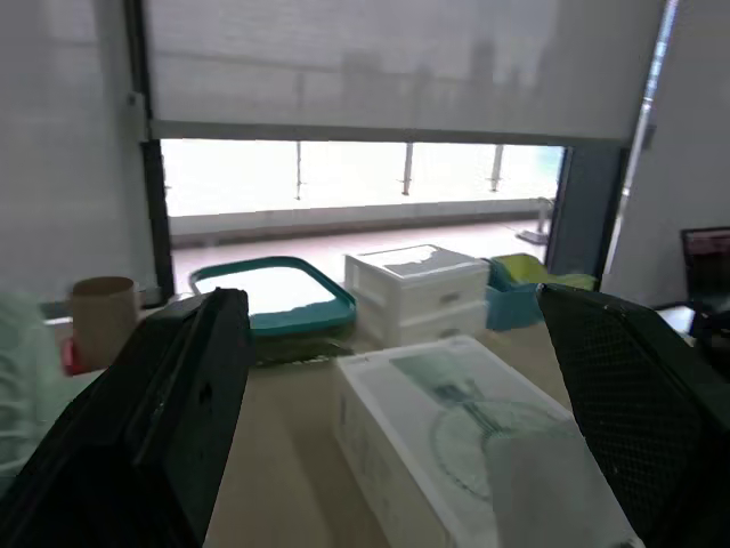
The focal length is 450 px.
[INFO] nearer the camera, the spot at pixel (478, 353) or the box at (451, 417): The box at (451, 417).
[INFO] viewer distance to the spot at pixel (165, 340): 7 cm.
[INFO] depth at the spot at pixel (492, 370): 44 cm.
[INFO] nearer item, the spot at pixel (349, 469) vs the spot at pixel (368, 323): The spot at pixel (349, 469).
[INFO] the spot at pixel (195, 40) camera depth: 71 cm.
